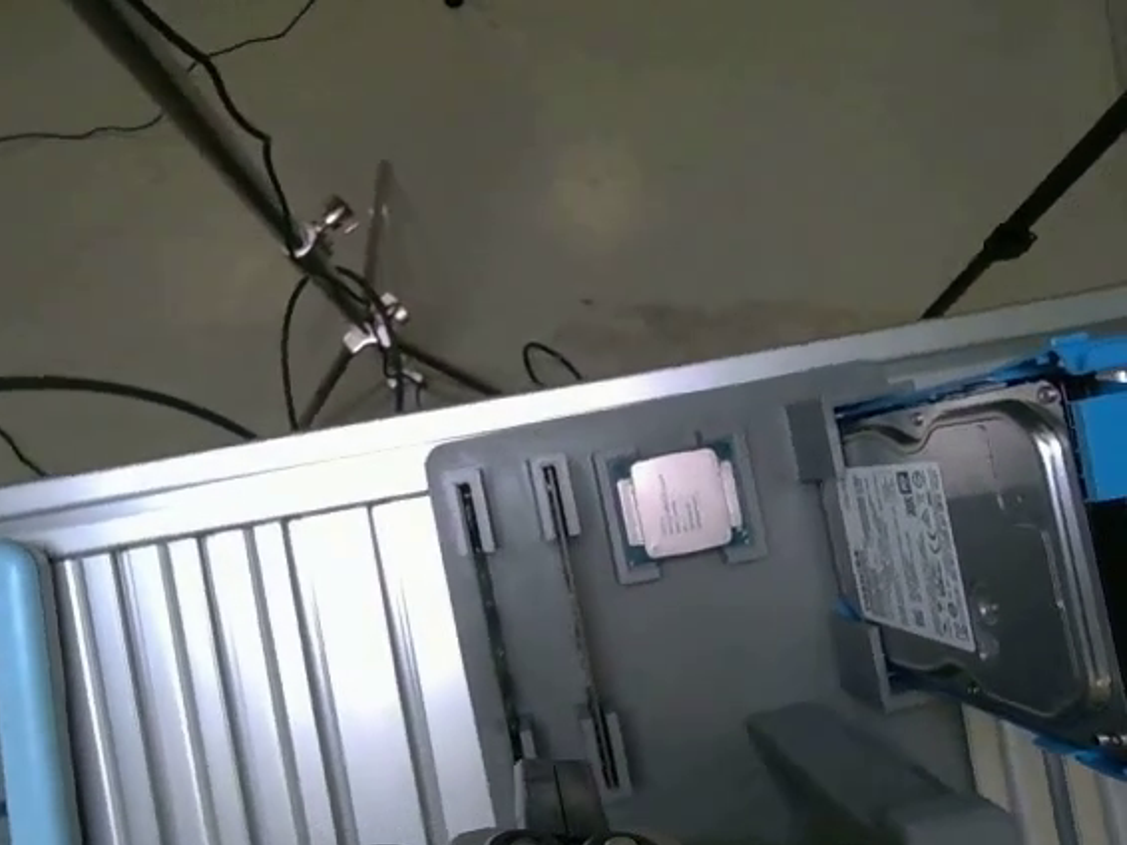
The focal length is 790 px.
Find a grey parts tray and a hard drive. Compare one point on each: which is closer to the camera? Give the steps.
Grey parts tray: at (695, 642), depth ≈ 34.3 cm
Hard drive: at (960, 493), depth ≈ 23.8 cm
Depths: 23.8 < 34.3
Answer: hard drive
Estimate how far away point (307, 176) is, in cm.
121.2
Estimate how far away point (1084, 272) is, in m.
1.166
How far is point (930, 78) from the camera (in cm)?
121.6
